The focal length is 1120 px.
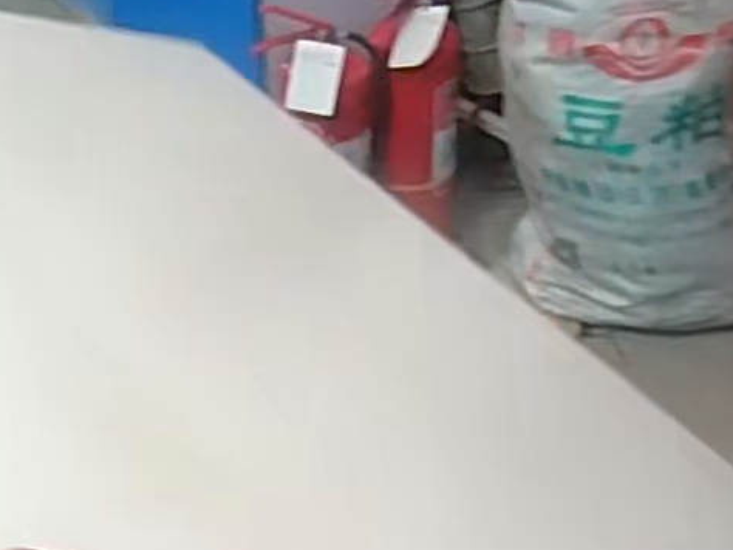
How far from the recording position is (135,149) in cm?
98.2

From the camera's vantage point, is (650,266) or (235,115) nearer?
(235,115)

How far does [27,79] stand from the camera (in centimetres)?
94.5

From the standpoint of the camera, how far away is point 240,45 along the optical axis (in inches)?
77.49

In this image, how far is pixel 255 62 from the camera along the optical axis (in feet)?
6.424

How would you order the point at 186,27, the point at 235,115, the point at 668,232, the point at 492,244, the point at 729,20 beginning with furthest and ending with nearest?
the point at 492,244 > the point at 186,27 > the point at 668,232 > the point at 729,20 > the point at 235,115

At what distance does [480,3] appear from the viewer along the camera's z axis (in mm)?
2276

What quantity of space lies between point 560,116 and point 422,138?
0.346 metres

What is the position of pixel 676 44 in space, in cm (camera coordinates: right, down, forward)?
(46.8, -35.0, 168.9)

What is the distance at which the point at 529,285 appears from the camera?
2.134 meters

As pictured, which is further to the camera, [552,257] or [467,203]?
[467,203]

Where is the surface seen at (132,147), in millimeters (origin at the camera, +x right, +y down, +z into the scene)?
(-209, -114, 982)

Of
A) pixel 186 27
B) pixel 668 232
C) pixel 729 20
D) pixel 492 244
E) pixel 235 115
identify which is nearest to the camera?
pixel 235 115

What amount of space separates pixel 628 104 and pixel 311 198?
91.7 cm

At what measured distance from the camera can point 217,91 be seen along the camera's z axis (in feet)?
3.438

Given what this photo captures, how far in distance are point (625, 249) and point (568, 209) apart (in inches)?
4.70

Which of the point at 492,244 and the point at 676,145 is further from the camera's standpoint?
the point at 492,244

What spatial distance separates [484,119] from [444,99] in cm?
20.4

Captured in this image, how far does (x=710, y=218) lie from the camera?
1901mm

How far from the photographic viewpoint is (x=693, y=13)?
167.5 cm

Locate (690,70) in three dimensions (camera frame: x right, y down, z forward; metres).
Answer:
(0.498, -0.316, 1.725)

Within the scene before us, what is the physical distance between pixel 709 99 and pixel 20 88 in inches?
46.73

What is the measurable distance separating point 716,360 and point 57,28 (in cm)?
143.1
